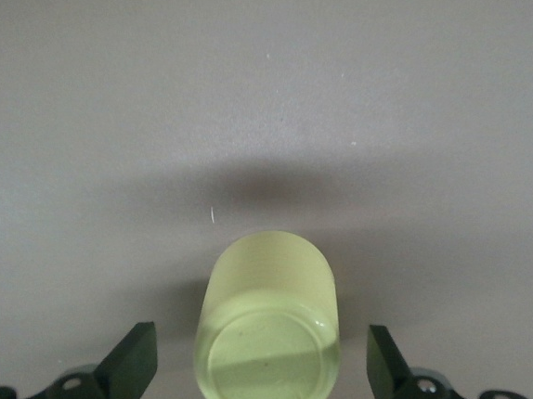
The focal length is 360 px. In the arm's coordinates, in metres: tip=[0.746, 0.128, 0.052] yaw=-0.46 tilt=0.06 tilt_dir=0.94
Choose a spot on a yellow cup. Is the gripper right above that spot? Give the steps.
Yellow cup: at (268, 341)
Where the gripper would land: (265, 333)
Gap right in the picture ≈ 0.003 m
Gap up in the picture ≈ 0.010 m (measured parallel to the ground, though from here the point appears below the landing spot)
Picture right, in the arm's axes = (cos(yaw), sin(yaw)) = (cos(-0.46), sin(-0.46)) = (0.896, -0.444)
Picture up, in the arm's axes = (-sin(yaw), cos(yaw)) = (0.444, 0.896)
Move = gap right × picture right + gap up × picture up = 0.003 × (0.896, -0.444) + 0.010 × (0.444, 0.896) = (0.007, 0.008) m
Goal = tip + move = (0.746, 0.128) + (0.007, 0.008) = (0.753, 0.136) m
Length of the move = √(0.007² + 0.008²) = 0.011 m
Lined up (within 0.02 m)? 0.011 < 0.02, so yes
